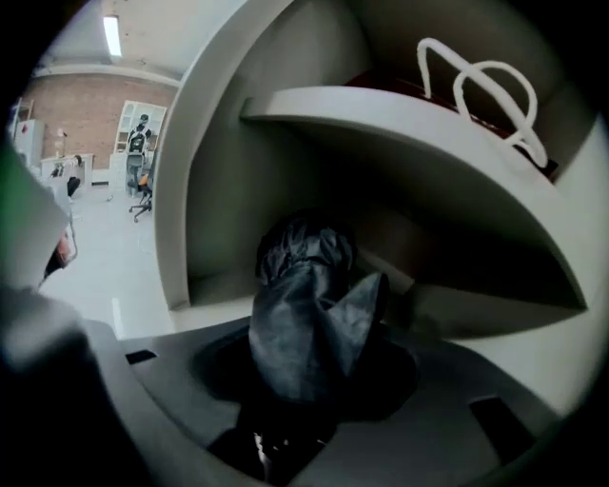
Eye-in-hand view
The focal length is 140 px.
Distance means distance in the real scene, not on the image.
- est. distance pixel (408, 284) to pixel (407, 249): 96 millimetres.
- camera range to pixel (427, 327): 176 millimetres.
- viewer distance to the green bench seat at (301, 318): No green bench seat visible.
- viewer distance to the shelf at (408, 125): 46 millimetres.
